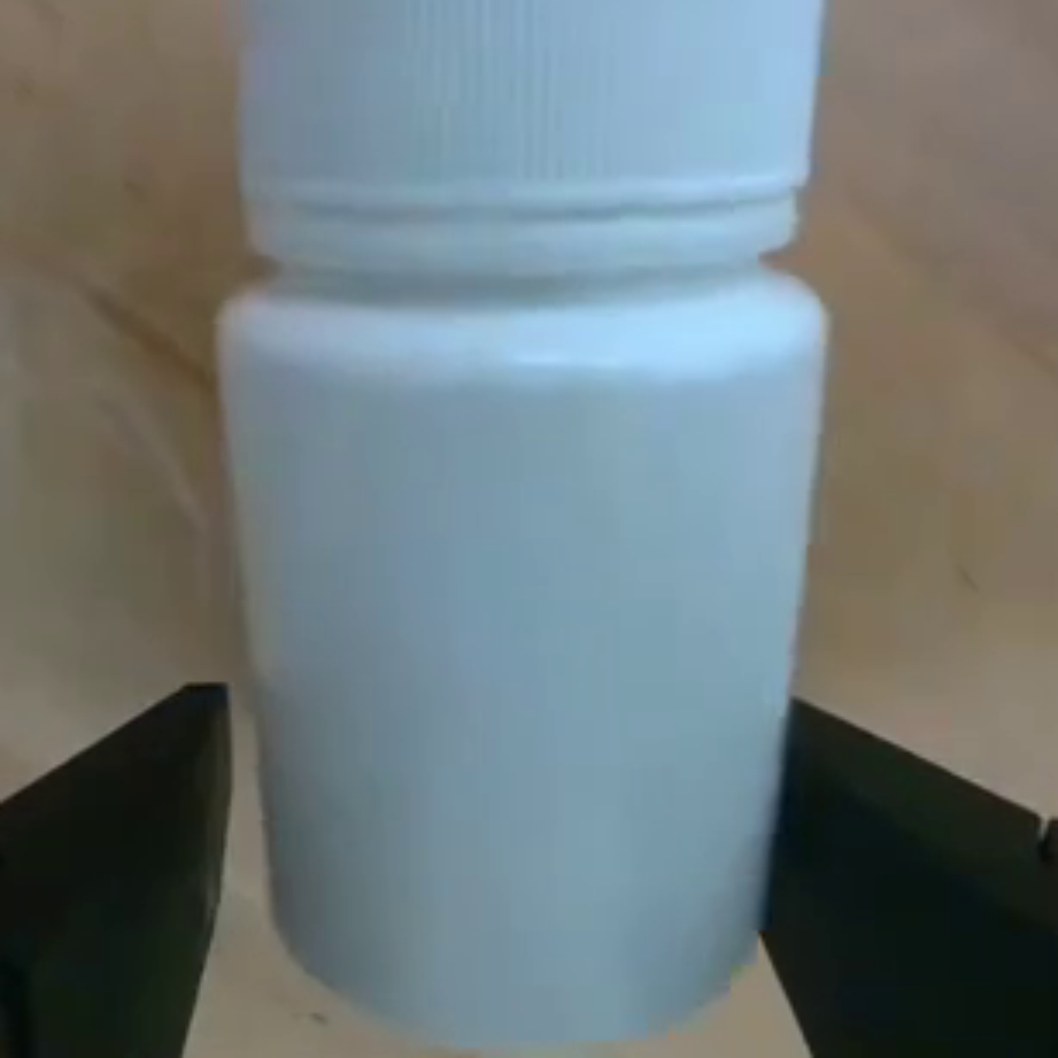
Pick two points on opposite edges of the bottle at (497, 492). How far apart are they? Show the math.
Real span ≈ 3.6 cm
Edges: (236, 492), (808, 492)
Apparent span = 808 - 236 = 572 px
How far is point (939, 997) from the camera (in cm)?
7.2
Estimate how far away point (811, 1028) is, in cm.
8.9
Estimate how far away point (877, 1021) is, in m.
0.08
